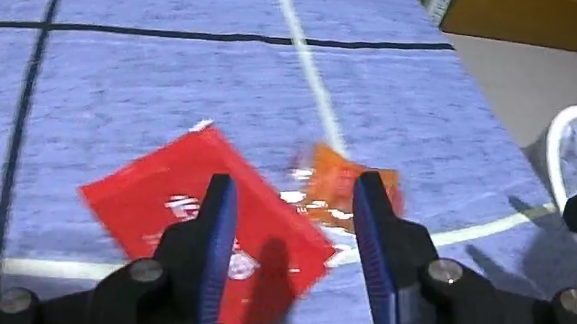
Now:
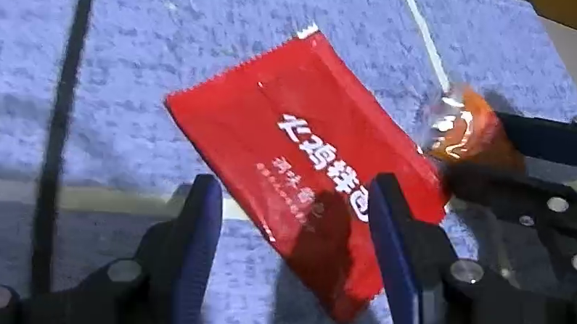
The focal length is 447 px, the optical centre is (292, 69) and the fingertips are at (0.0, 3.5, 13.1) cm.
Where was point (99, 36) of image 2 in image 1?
[31, 145]
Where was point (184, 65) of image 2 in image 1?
[95, 163]
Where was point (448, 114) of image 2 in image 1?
[298, 186]
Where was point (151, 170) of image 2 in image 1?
[68, 245]
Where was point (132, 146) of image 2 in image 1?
[53, 227]
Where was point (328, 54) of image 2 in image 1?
[218, 142]
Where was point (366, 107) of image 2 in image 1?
[252, 183]
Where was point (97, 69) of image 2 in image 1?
[29, 170]
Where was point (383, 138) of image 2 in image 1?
[267, 207]
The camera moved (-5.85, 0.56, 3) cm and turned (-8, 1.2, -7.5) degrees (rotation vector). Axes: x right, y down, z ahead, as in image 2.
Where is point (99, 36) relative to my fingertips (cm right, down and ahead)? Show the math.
Same point in image 1: (31, 145)
Lens distortion: too large to triangulate
Depth by eye ~ 15.2 cm
Right of the camera ~ -7.0 cm
Down from the camera ~ -1.2 cm
From the fingertips = (right, down, depth) - fingertips = (-7.0, -1.2, 15.2) - (0.0, 3.5, 13.1) = (-7.0, -4.7, 2.1) cm
Between the fingers? no
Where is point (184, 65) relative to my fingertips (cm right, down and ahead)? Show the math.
Same point in image 1: (95, 163)
Lens distortion: too large to triangulate
Depth by eye ~ 15.9 cm
Right of the camera = (x - centre x) * depth / focal length = (184 - 292) * 15.9 / 447 = -3.8 cm
Down from the camera = (y - centre y) * depth / focal length = (65 - 69) * 15.9 / 447 = -0.1 cm
From the fingertips = (right, down, depth) - fingertips = (-3.8, -0.1, 15.9) - (0.0, 3.5, 13.1) = (-3.8, -3.6, 2.8) cm
Between the fingers? no
